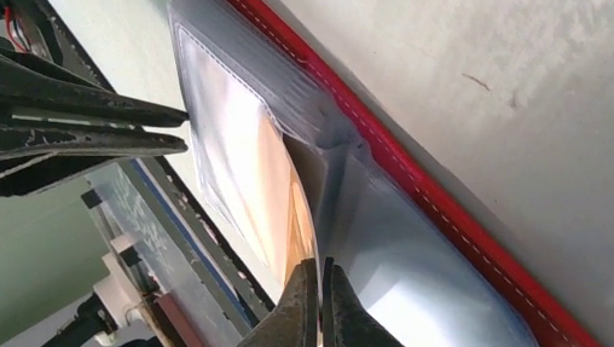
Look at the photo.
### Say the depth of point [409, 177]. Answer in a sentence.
Seen from the camera, point [409, 177] lies at a depth of 12.0 cm.

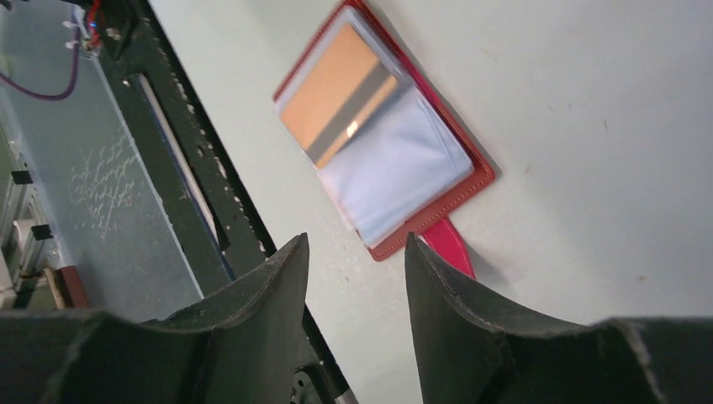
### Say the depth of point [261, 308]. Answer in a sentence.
Seen from the camera, point [261, 308] lies at a depth of 7.8 cm.

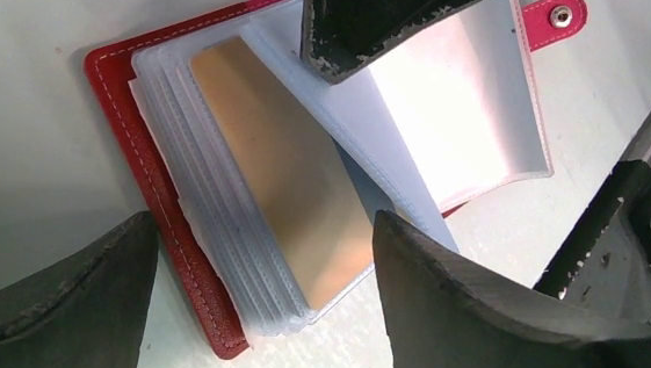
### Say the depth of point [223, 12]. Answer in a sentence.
Seen from the camera, point [223, 12] lies at a depth of 15.8 cm.

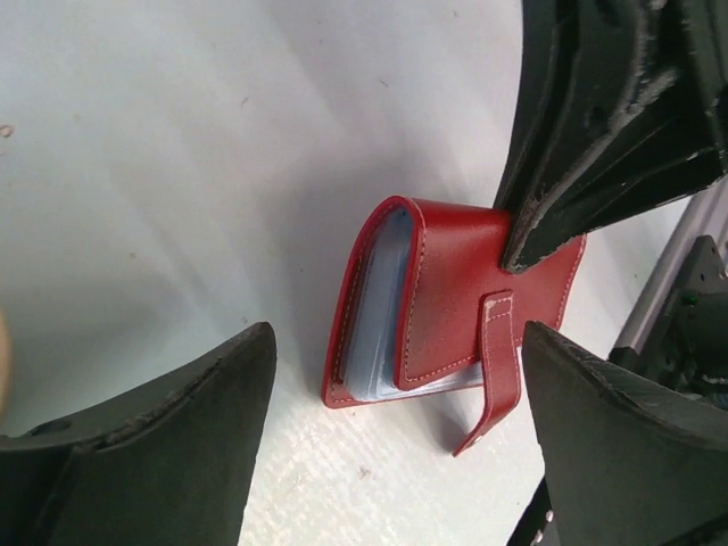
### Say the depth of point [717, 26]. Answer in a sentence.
Seen from the camera, point [717, 26] lies at a depth of 9.6 cm.

